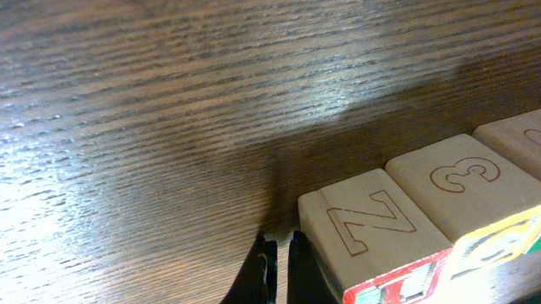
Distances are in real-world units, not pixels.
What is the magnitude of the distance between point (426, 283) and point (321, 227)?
31 mm

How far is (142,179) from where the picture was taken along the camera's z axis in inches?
2.67

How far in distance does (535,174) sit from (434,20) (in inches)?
2.00

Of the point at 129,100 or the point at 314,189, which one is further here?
the point at 314,189

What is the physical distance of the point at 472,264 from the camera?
0.075 m

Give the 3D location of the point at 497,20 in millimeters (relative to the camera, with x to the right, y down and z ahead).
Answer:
(56, -33, 68)

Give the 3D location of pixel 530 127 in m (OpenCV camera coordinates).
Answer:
(0.082, -0.008, 0.087)

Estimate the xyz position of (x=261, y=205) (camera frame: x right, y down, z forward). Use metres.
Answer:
(-0.003, 0.016, 0.085)

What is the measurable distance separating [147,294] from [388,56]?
4.14 inches

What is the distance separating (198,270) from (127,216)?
0.116 feet

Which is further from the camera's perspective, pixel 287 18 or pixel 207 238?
pixel 207 238

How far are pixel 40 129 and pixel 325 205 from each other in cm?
6.9

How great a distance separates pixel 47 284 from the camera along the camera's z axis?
0.263 ft

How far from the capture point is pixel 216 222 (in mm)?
84

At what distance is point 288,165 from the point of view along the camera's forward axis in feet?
0.257

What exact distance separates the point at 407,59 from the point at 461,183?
0.036 meters

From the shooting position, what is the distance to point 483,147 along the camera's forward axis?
0.272 feet

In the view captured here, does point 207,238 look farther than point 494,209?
Yes

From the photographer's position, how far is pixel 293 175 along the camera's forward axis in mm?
81

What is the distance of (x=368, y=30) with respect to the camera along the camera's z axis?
0.061m

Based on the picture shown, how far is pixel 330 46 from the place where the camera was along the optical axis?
0.061 m
